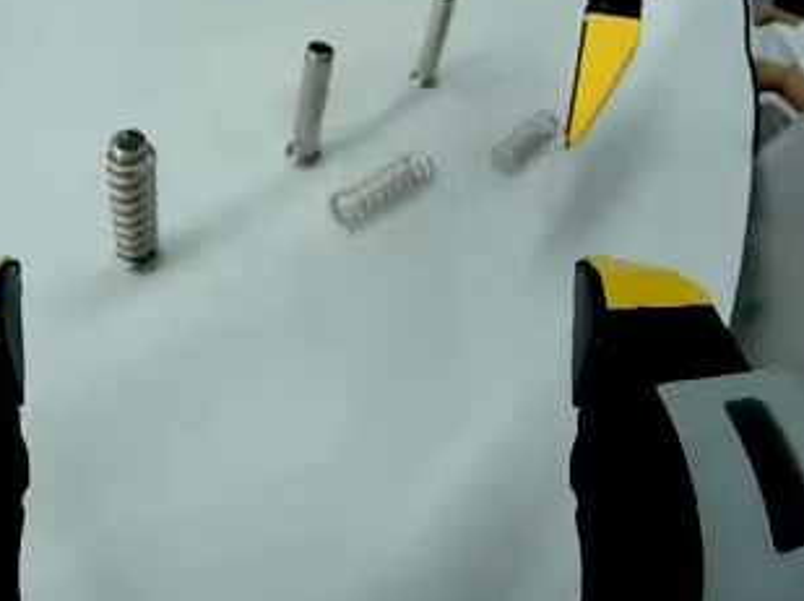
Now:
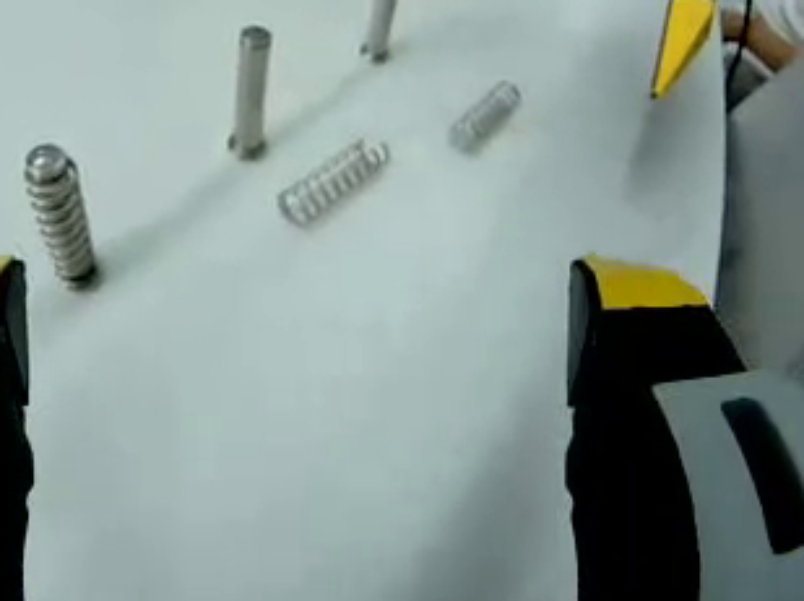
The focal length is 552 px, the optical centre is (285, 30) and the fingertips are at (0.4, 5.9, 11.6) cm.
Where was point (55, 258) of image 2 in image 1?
[121, 238]
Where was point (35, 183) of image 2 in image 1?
[116, 162]
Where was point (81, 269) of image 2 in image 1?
[143, 251]
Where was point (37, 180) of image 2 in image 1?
[119, 160]
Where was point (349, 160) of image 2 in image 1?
[397, 171]
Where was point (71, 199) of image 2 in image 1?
[146, 181]
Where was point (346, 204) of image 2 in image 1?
[392, 213]
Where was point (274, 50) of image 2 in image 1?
[334, 66]
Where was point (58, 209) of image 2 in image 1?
[133, 189]
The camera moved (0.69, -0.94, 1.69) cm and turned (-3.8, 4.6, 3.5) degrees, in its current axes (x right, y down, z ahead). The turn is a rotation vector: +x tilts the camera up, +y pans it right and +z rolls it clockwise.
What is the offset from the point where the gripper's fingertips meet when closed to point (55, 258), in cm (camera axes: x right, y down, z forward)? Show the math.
In image 1: (121, 238)
Lens distortion: too large to triangulate
Depth: about 15.4 cm
Right of the camera: about -7.3 cm
Down from the camera: about 7.3 cm
Offset = (right, down, depth) - fingertips = (-7.3, 7.3, 15.4) - (0.4, 5.9, 11.6) = (-7.7, 1.4, 3.8) cm
Between the fingers? no
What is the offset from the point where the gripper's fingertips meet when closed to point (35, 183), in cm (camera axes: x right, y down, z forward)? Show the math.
In image 1: (116, 162)
Lens distortion: too large to triangulate
Depth: about 13.4 cm
Right of the camera: about -6.8 cm
Down from the camera: about 4.1 cm
Offset = (right, down, depth) - fingertips = (-6.8, 4.1, 13.4) - (0.4, 5.9, 11.6) = (-7.2, -1.8, 1.8) cm
Between the fingers? no
